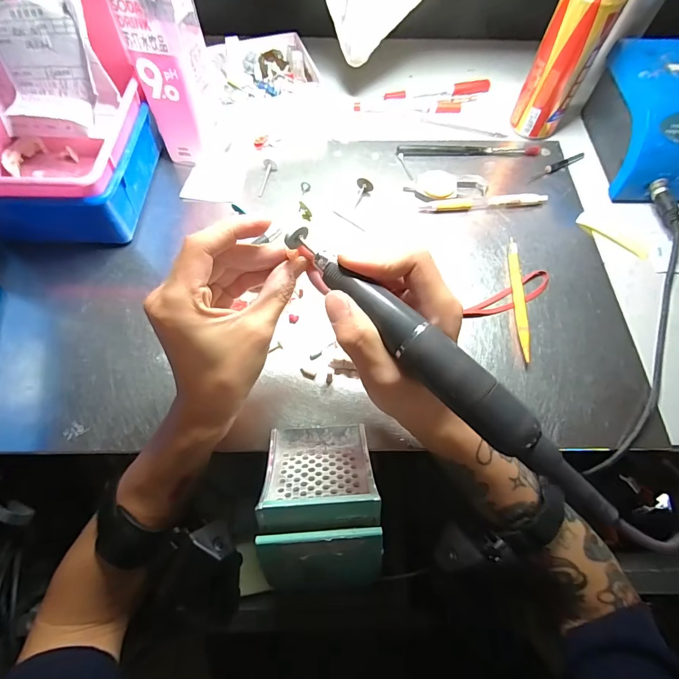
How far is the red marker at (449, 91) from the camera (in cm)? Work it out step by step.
Opposite edges: (382, 99), (490, 84)
Real size parallel to the image plane ~ 14.3 cm
Apparent size = sqrt((490 - 382)**2 + (99 - 84)**2) = 109 px
Focal length ~ 380 px
Distance from the camera = focal length * real size / apparent size = 380 * 14.3 / 109 = 49.9 cm
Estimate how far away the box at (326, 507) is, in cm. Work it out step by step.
Opposite edges: (318, 427), (318, 590)
Real size parallel to the image plane ~ 10.8 cm
Apparent size = 590 - 427 = 163 px
Distance from the camera = focal length * real size / apparent size = 380 * 10.8 / 163 = 25.2 cm
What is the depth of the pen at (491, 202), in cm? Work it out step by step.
Opposite edges: (418, 208), (548, 198)
Real size parallel to the image plane ~ 14.1 cm
Apparent size = sqrt((548 - 418)**2 + (208 - 198)**2) = 130 px
Distance from the camera = focal length * real size / apparent size = 380 * 14.1 / 130 = 41.2 cm
